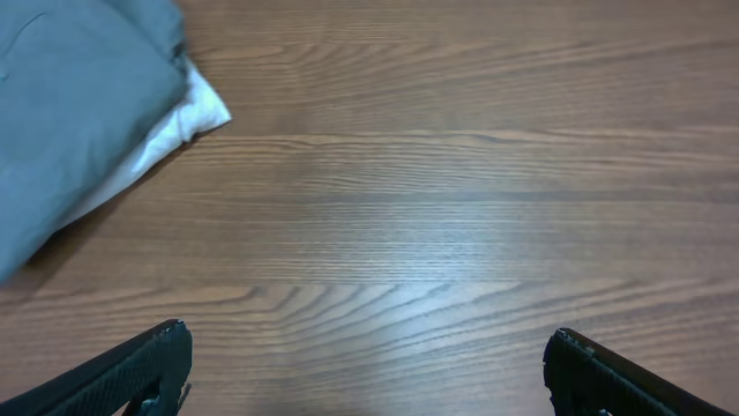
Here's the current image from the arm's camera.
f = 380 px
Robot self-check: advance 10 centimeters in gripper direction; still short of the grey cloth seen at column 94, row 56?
Yep

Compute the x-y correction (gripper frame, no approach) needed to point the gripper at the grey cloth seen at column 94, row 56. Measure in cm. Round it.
25 centimeters left, 5 centimeters up

